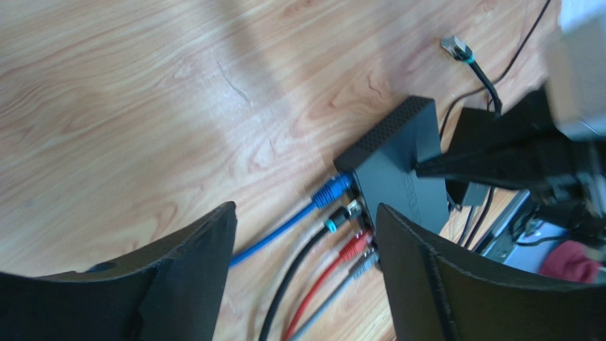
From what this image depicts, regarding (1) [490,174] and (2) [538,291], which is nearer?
(2) [538,291]

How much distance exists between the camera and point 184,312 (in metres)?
0.088

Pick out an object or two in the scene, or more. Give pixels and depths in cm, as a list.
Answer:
- red plug (357, 246): 27.4 cm
- table (107, 106): 14.3 cm
- black plug (340, 219): 24.6 cm
- switch port (358, 186): 23.6 cm
- grey plug (368, 261): 29.1 cm
- blue plug (332, 190): 22.9 cm

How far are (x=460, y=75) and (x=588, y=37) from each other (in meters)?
0.212

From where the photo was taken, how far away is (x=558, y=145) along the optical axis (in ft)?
0.522

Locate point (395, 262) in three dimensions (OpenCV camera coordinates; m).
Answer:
(0.034, 0.034, 0.117)

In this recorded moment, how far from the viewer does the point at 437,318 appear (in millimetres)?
80

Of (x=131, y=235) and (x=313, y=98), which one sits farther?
(x=313, y=98)

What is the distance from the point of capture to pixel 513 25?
0.346m

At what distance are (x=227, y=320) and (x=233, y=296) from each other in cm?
2.1

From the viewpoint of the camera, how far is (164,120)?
0.159m

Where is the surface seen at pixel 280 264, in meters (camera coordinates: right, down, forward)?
(-0.021, 0.073, 0.245)

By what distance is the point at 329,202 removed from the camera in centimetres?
25.7

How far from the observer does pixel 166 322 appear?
0.254 feet

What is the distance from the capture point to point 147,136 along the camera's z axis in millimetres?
157

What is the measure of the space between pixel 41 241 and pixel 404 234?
0.164 m

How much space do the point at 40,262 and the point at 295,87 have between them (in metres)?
0.165
